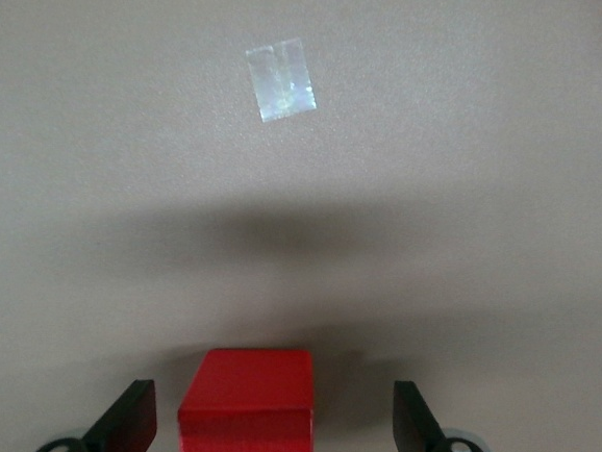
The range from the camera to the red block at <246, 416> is 0.142 metres.
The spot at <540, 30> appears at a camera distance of 0.171 metres.
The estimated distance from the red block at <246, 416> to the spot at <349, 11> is 0.164 metres.
